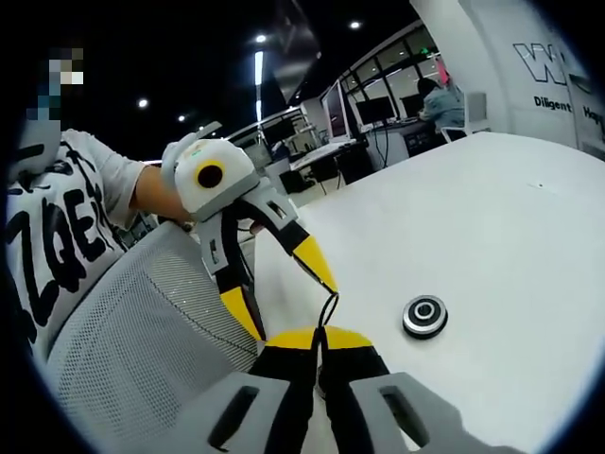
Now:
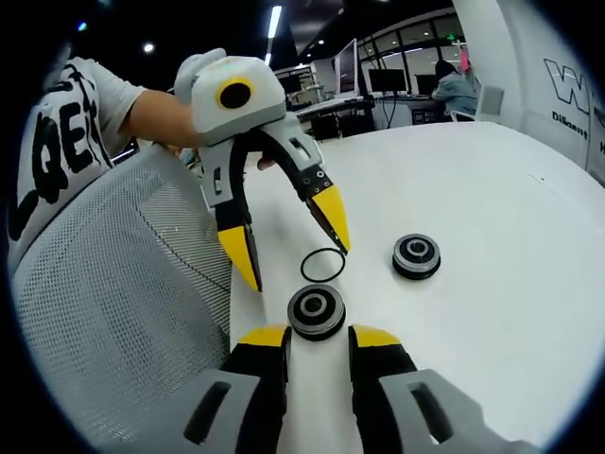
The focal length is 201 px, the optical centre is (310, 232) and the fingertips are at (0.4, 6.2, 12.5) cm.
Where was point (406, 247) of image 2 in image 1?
[414, 310]
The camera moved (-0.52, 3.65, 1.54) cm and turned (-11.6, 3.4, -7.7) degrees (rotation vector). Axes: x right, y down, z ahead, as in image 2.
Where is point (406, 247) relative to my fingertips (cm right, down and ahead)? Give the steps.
In image 1: (414, 310)
Lens distortion: too large to triangulate
Depth by eye: about 15.3 cm
Right of the camera: about 8.0 cm
Down from the camera: about 1.2 cm
From the fingertips = (right, down, depth) - fingertips = (8.0, 1.2, 15.3) - (0.4, 6.2, 12.5) = (7.6, -5.0, 2.8) cm
Between the fingers? no
